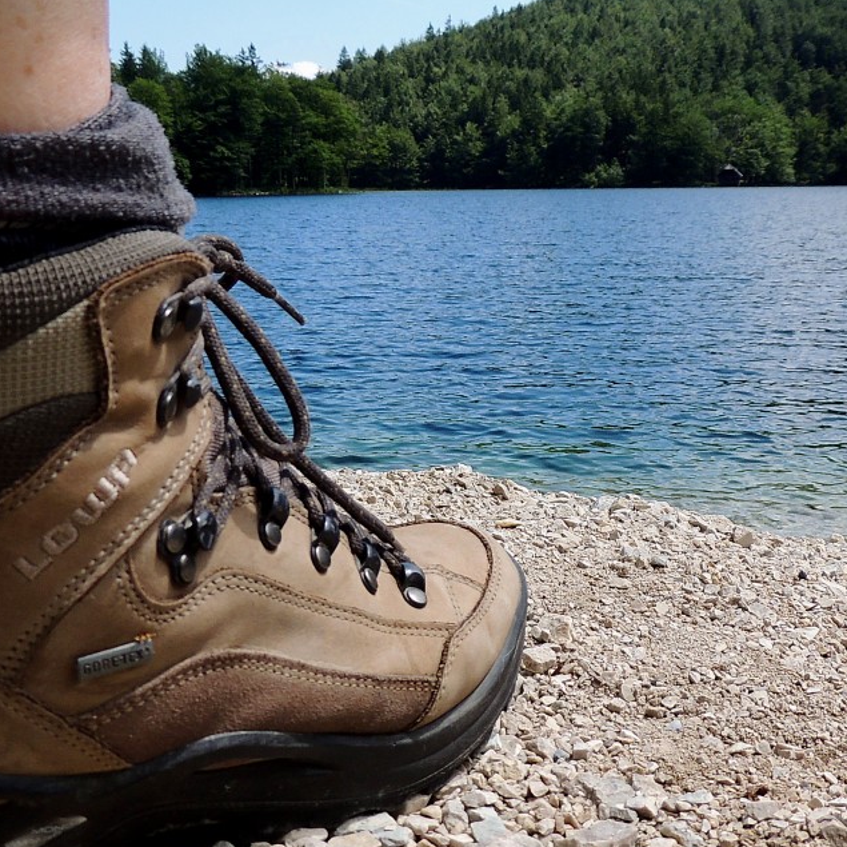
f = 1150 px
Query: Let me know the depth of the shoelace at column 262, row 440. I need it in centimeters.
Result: About 42.3 cm.
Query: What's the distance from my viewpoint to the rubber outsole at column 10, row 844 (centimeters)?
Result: It's about 36.0 cm away.
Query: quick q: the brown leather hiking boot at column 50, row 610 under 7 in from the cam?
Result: no
